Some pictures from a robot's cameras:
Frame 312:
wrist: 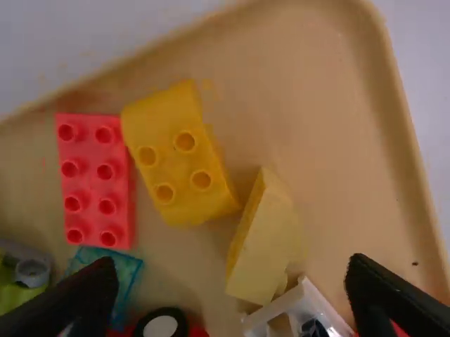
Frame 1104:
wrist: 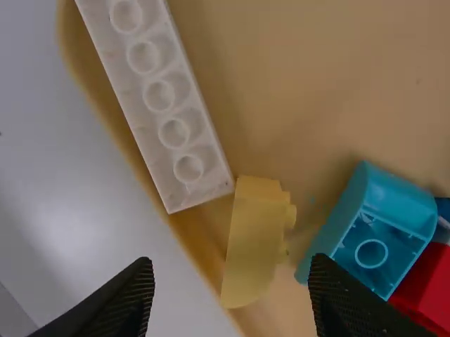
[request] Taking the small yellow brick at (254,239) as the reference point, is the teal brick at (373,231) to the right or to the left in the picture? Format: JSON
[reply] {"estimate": "right"}
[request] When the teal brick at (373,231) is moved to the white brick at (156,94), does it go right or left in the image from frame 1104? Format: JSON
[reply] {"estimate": "left"}
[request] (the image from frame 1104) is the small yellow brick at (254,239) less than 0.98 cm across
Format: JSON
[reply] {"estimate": false}
